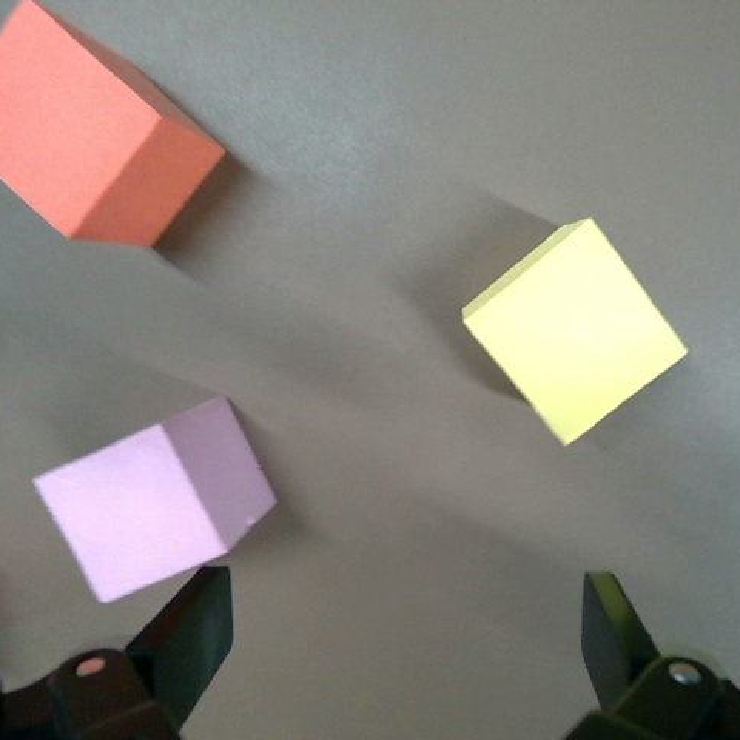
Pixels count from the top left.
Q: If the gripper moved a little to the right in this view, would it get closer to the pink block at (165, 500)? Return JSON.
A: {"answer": "no"}
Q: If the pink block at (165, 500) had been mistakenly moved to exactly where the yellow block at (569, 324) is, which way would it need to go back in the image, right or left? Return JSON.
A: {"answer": "left"}
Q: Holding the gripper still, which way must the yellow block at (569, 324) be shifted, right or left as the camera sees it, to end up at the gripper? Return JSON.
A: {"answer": "left"}
